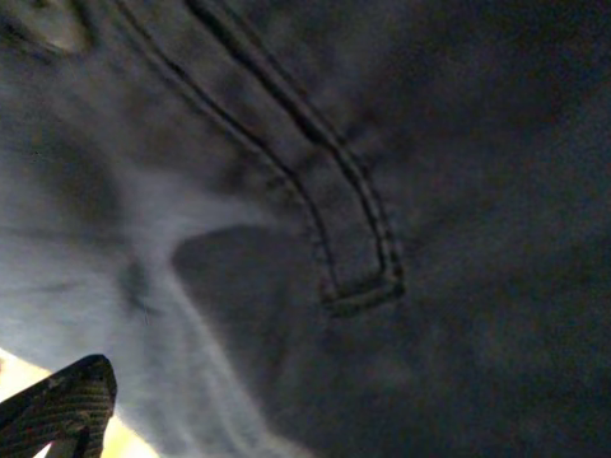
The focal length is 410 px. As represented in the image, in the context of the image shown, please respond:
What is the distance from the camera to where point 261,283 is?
0.14 metres

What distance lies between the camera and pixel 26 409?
6.7cm

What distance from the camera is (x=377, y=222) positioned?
0.363 ft

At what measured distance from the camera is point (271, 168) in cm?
11.5

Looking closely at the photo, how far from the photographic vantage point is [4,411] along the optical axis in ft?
0.22

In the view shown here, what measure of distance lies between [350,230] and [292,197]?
0.02m

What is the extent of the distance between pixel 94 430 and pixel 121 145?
0.276 ft

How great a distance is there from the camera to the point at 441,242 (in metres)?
0.10

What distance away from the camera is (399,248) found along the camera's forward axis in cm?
11.1

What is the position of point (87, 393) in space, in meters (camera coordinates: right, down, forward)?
(-0.045, 0.034, 0.084)

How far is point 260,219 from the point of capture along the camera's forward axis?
0.13m

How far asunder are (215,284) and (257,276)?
0.02 m

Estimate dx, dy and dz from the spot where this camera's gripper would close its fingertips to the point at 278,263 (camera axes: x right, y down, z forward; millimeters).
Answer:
(-9, -23, 38)

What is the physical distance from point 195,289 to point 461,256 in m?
0.10

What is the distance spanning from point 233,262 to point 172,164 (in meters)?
0.04

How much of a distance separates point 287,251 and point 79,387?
6.6cm

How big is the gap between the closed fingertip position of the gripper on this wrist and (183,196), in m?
0.07

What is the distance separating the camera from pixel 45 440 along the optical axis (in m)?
0.07

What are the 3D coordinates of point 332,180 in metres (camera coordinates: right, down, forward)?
(0.007, -0.013, 0.110)

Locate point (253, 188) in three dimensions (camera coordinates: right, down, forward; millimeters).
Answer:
(-15, -12, 120)
